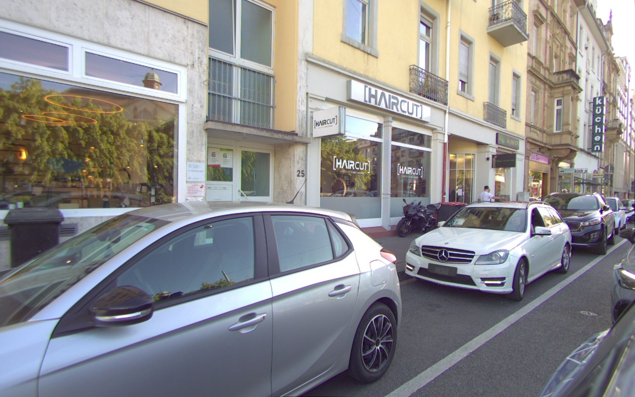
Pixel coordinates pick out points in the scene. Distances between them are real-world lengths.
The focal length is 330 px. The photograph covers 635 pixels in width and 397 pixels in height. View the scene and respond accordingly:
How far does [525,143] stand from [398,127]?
1144cm

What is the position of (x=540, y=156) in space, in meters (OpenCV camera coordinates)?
(13.55, -2.21, 19.60)

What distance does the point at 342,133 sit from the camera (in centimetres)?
893

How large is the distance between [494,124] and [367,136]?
28.1 feet

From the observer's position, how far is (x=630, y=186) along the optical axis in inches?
1876

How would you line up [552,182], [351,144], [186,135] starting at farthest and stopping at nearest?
[552,182] → [351,144] → [186,135]

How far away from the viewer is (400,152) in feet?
49.4

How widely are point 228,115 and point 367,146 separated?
4.60m

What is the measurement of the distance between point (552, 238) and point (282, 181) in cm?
557

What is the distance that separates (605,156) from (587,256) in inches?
1412

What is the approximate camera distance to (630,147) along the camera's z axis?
4755cm

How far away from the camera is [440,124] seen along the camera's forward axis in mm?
12011

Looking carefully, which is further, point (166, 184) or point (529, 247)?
point (166, 184)

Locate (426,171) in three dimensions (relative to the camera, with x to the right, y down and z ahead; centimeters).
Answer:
(424, -83, 1227)

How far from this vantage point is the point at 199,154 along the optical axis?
622cm

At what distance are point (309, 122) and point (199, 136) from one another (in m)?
2.78

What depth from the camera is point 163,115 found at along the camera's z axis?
7286 millimetres

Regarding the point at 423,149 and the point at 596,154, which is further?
the point at 596,154

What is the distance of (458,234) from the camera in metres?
5.35

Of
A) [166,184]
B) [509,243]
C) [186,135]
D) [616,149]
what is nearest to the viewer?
[509,243]

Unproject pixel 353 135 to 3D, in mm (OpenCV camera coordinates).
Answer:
(1109, -1586, 9117)

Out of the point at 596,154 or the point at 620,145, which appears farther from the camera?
the point at 620,145

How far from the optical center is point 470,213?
280 inches
